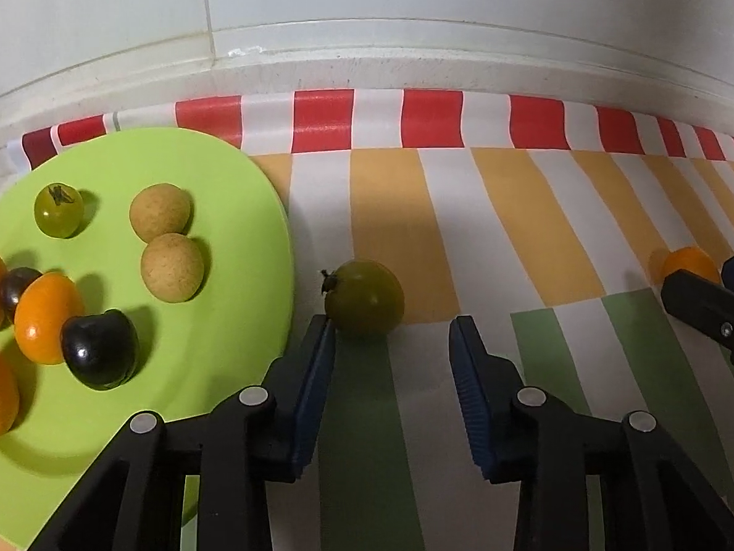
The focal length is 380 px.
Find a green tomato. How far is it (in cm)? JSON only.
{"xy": [365, 305], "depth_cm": 12.1}
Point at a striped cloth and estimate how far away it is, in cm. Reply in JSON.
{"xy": [519, 205], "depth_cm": 19.0}
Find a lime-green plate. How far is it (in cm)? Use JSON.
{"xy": [235, 180], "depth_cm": 16.1}
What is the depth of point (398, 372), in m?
0.128
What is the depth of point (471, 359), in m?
0.093
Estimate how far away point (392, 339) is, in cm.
13.7
